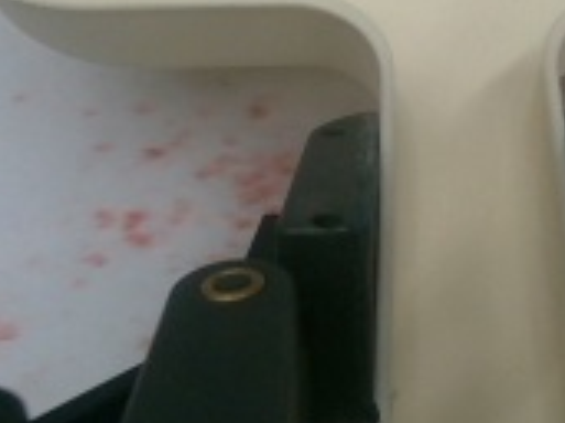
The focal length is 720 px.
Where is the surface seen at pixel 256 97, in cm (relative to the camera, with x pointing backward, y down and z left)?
(-16.0, -2.5, 0.5)

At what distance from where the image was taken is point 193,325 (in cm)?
6.8

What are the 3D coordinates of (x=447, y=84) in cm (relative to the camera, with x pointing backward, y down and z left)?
(-11.8, -2.2, -2.8)

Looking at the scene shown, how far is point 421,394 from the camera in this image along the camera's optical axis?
96 millimetres

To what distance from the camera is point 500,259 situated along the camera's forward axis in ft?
0.33

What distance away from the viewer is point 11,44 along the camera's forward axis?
0.18 m

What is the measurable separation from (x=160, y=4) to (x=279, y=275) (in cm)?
5.2

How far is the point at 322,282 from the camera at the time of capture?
3.02 inches

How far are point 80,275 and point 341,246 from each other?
9.4 centimetres

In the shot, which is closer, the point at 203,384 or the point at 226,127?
the point at 203,384

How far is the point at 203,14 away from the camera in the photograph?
110 millimetres

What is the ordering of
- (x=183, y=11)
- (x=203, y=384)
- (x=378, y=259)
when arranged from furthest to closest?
(x=183, y=11)
(x=378, y=259)
(x=203, y=384)

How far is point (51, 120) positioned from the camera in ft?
0.56

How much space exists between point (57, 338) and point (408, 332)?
8.3cm

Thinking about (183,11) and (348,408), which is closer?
(348,408)

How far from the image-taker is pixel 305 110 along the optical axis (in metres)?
0.16
